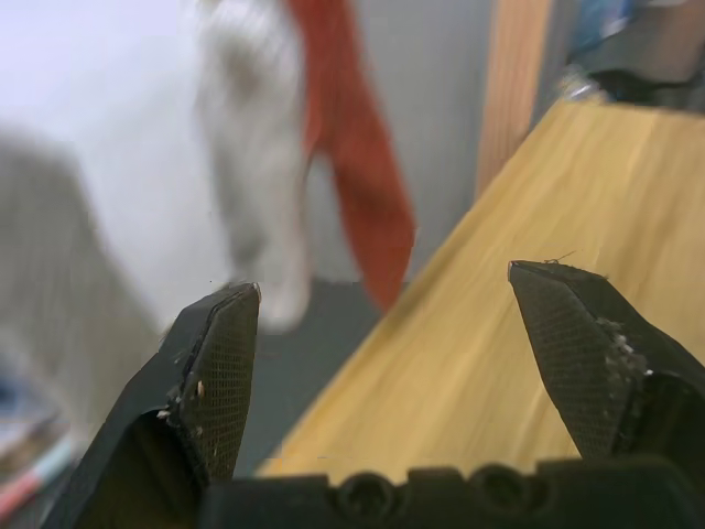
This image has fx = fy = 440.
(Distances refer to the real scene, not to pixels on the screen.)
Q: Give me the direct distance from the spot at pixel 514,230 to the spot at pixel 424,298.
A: ~12.2 centimeters
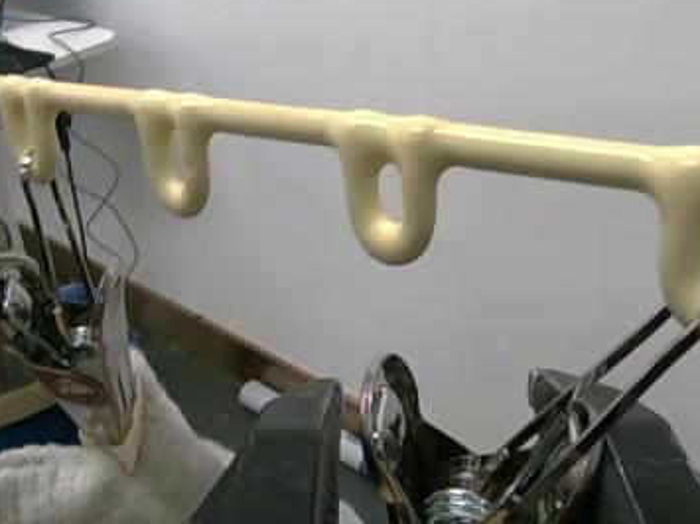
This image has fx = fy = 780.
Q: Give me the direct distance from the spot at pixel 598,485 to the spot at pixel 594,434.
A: ~0.5 centimeters
